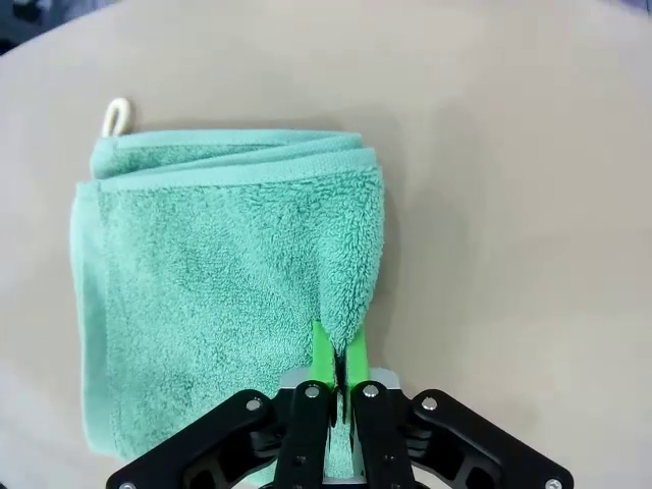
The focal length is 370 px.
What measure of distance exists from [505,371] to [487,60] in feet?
0.495

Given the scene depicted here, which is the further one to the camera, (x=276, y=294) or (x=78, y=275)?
(x=78, y=275)

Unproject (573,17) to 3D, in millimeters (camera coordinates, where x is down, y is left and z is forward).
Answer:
(-118, -123, 127)

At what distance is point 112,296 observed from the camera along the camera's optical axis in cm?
16.7

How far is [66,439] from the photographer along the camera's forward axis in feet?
0.805

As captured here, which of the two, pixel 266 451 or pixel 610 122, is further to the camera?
pixel 610 122

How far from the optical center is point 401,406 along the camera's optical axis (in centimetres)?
10.1

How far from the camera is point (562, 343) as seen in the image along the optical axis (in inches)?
6.18

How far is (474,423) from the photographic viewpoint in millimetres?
89

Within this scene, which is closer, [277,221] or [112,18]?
[277,221]

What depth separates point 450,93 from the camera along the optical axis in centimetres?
14.8

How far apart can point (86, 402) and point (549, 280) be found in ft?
0.848

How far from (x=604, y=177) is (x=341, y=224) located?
0.132m

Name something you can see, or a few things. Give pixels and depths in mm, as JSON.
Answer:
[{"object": "mint green towel", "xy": [204, 274], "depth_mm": 152}]

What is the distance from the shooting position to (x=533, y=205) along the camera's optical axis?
0.150 m

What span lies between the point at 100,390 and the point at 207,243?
11.6 centimetres

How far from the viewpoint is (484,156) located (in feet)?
0.493

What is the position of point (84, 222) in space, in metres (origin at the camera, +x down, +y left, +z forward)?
(-0.016, 0.127, 0.163)
